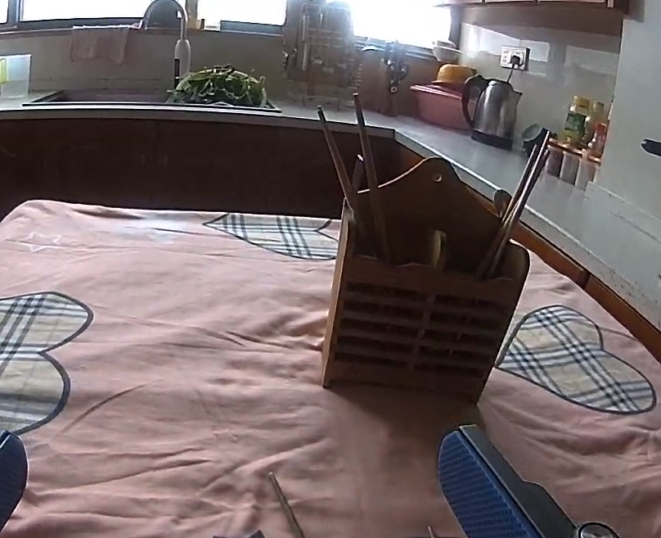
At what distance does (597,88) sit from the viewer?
1345mm

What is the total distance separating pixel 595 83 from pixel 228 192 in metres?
1.22

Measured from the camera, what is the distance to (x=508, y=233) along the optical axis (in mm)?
410

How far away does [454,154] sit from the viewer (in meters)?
1.28

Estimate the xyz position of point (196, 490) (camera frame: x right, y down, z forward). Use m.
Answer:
(-0.077, 0.136, 0.280)

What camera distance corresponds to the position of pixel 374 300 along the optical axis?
1.248ft

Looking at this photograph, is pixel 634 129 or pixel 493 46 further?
pixel 493 46

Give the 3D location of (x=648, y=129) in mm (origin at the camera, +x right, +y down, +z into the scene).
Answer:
(713, -299, 919)

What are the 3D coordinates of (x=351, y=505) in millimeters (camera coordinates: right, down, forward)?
(18, 148, 296)

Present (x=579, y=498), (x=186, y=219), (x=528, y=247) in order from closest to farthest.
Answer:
(x=579, y=498) → (x=186, y=219) → (x=528, y=247)

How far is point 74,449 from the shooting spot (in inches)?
11.12

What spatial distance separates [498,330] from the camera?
39.4 cm

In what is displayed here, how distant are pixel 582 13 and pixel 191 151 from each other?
1198 mm

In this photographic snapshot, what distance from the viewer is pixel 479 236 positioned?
0.42 m

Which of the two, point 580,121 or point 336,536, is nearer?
point 336,536

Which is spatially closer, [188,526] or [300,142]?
[188,526]

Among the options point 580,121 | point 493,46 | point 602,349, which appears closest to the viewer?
point 602,349

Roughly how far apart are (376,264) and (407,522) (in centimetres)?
18.0

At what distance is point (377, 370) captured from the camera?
407 millimetres

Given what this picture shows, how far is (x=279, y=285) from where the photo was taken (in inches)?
21.69

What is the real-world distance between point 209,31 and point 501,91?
1.10 m

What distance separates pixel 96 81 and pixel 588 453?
1.96 meters

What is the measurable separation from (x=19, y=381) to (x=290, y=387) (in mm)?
214
